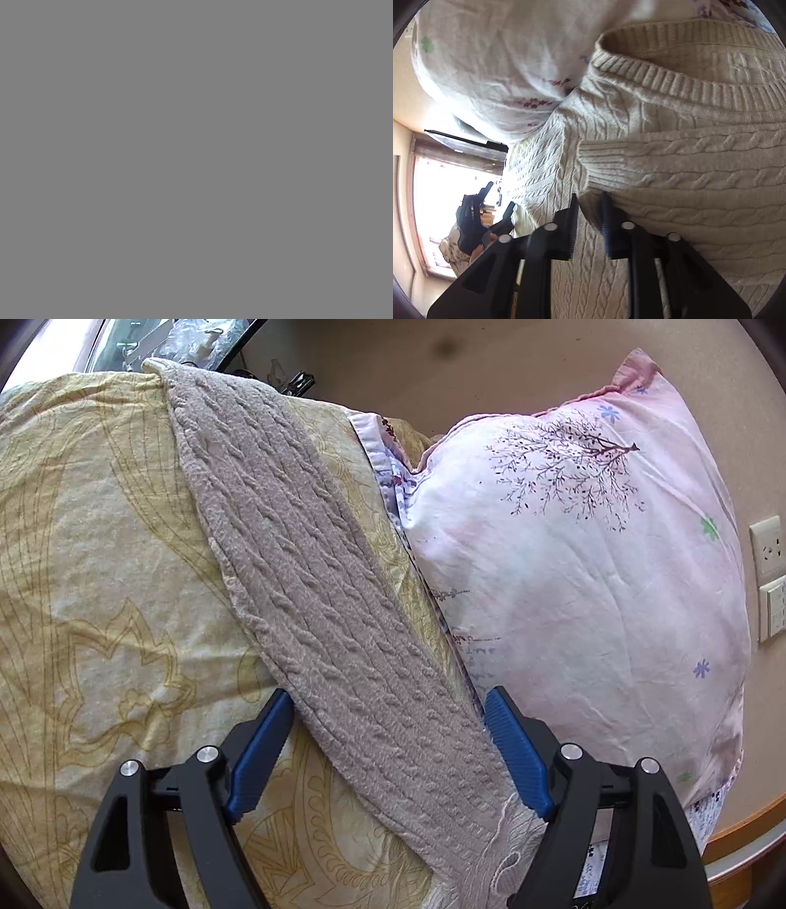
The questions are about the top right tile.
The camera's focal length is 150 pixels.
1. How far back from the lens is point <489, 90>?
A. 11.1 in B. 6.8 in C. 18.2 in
B.
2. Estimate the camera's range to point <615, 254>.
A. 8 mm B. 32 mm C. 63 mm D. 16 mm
C.
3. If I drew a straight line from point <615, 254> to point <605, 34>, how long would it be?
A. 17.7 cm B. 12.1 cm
A.
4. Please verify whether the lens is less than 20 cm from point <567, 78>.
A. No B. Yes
B.
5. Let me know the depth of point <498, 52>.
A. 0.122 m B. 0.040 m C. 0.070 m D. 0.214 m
A.
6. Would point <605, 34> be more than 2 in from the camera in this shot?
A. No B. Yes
B.
